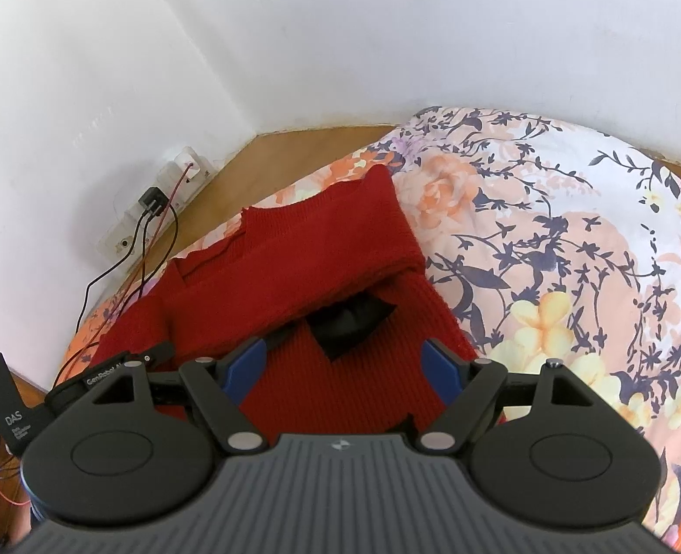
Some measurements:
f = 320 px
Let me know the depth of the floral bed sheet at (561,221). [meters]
0.23
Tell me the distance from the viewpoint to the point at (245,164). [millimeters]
618
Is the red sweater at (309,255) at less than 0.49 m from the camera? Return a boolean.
true
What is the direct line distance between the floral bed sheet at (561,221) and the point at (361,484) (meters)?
0.28
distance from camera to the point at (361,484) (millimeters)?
46
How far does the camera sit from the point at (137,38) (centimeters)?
41
